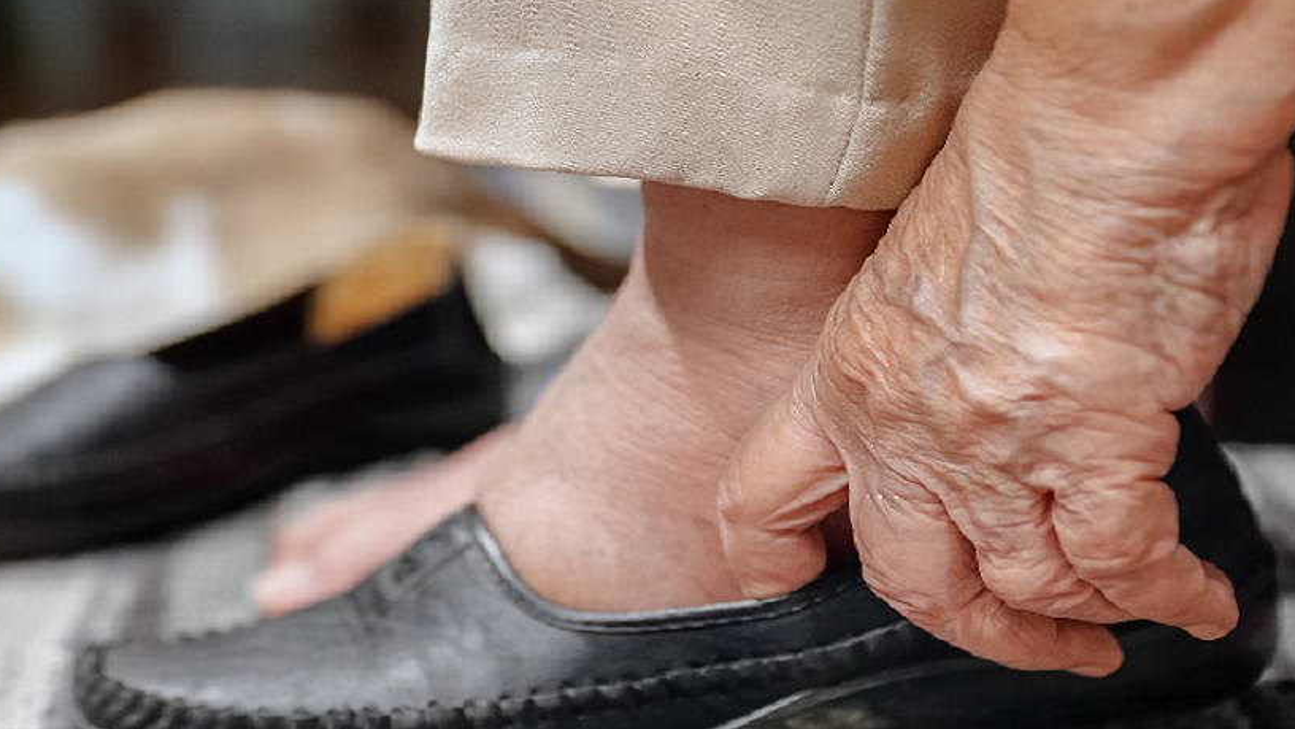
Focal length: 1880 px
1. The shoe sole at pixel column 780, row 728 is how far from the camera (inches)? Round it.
16
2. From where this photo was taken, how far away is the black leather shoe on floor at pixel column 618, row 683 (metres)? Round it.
0.40
